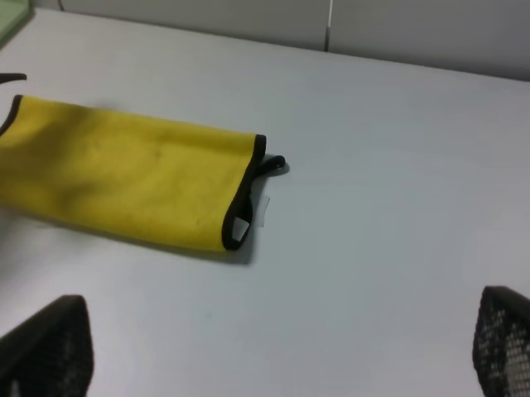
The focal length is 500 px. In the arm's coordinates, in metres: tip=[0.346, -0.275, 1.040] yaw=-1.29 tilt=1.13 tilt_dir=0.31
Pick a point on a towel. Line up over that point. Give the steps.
Towel: at (132, 183)
Where the gripper would land: below the picture
Offset right in the picture ≈ -0.142 m
Offset up in the picture ≈ 0.297 m
Picture right, in the arm's axes = (cos(yaw), sin(yaw)) = (cos(-1.29), sin(-1.29)) = (0.277, -0.961)
Picture up, in the arm's axes = (-sin(yaw), cos(yaw)) = (0.961, 0.277)
Move = offset right × picture right + offset up × picture up = -0.142 × (0.277, -0.961) + 0.297 × (0.961, 0.277) = (0.246, 0.219) m
Target = tip + move = (0.346, -0.275) + (0.246, 0.219) = (0.592, -0.056) m
Distance to move = √(0.246² + 0.219²) = 0.329 m
Lined up to begin with (within 0.02 m)? 0.329 ≥ 0.02, so no
